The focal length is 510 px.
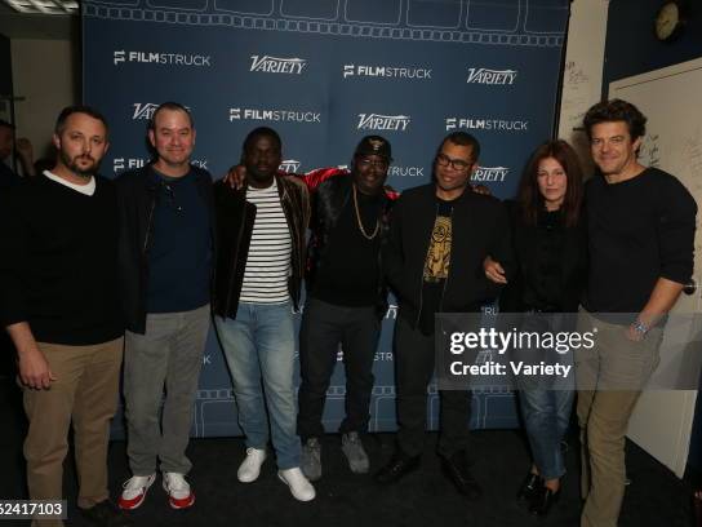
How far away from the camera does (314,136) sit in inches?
120

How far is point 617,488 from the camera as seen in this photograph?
7.30 ft

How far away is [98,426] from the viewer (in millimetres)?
2341

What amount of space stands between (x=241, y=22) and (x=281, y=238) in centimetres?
130

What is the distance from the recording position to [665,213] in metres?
2.00

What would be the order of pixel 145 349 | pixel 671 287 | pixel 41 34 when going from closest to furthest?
pixel 671 287 → pixel 145 349 → pixel 41 34

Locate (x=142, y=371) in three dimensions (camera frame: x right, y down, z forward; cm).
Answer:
(-98, 51, 242)

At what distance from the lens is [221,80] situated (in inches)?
115

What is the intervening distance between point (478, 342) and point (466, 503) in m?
0.85

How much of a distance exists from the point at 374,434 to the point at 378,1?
2.70m

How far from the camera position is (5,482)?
274 cm

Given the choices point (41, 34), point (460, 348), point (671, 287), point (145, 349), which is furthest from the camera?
point (41, 34)

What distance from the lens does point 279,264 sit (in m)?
2.57

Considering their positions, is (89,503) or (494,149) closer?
(89,503)

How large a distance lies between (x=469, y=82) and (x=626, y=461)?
251cm

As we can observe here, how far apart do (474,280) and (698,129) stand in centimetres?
150

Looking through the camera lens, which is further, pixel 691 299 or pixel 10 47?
pixel 10 47

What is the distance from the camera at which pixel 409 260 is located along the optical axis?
262 centimetres

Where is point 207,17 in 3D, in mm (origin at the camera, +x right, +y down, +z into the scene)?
(-797, -1363, 2840)

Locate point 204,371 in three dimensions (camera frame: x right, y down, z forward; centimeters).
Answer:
(-91, 67, 318)

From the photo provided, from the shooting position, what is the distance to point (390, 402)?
3.37 metres

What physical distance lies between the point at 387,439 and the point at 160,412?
4.70 feet

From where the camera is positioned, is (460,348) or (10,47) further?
(10,47)
